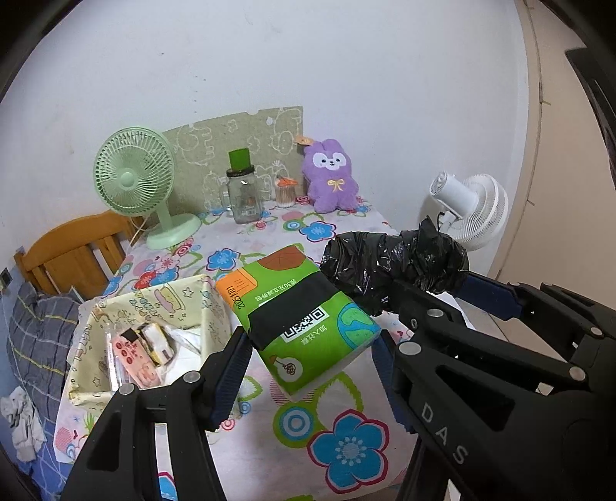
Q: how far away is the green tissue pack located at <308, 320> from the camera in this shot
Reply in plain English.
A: It's about 104 mm away.
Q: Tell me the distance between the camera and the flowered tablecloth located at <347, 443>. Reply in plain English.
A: 198 mm or so.
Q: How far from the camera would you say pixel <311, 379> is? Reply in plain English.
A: Roughly 87 mm.
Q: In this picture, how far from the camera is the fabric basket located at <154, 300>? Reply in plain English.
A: Somewhere near 265 mm.
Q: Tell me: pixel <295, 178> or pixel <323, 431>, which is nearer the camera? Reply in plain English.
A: That would be pixel <323, 431>.
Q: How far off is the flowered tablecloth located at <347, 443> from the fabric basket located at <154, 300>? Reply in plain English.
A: roughly 292 mm
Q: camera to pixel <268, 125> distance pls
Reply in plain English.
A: 576 mm.
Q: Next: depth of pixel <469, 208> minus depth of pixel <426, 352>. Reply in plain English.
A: 569 mm farther.
